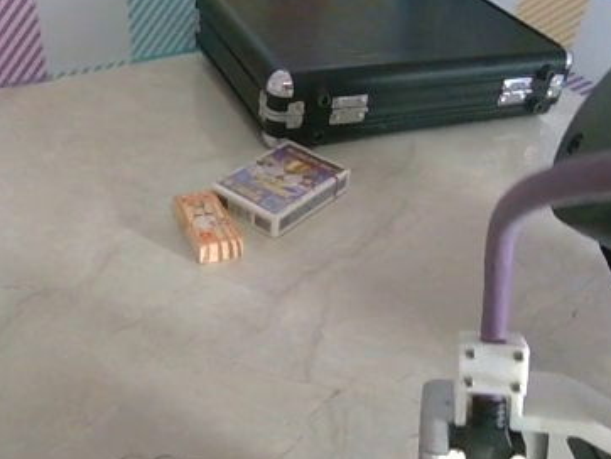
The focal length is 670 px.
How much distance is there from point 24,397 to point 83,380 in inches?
1.16

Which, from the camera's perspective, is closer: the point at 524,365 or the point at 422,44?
the point at 524,365

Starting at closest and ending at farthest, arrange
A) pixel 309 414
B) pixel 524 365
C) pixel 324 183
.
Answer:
pixel 524 365 → pixel 309 414 → pixel 324 183

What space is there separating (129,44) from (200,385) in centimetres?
44.4

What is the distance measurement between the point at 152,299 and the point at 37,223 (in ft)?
0.354

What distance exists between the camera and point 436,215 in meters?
0.496

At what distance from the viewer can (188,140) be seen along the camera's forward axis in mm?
546

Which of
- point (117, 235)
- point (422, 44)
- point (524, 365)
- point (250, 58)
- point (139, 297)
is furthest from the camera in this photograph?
point (422, 44)

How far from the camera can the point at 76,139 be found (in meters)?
0.531

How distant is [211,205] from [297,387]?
15.6 centimetres

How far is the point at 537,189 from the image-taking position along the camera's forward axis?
0.128 meters

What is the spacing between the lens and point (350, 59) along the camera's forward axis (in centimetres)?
54.0

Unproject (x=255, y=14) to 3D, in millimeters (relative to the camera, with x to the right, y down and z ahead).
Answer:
(-43, -185, 594)

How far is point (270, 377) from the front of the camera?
1.159ft

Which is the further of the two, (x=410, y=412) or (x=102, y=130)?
(x=102, y=130)

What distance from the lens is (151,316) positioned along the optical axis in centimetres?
38.0

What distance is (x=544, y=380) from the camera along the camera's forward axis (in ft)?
0.729

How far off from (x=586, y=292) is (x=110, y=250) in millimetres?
314

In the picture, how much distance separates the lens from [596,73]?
78.0 centimetres

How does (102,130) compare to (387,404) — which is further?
(102,130)

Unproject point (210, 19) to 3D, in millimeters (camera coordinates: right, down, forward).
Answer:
(-86, -188, 616)

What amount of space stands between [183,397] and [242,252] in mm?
123

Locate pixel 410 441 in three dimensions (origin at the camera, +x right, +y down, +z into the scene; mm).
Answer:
(54, 107, 328)
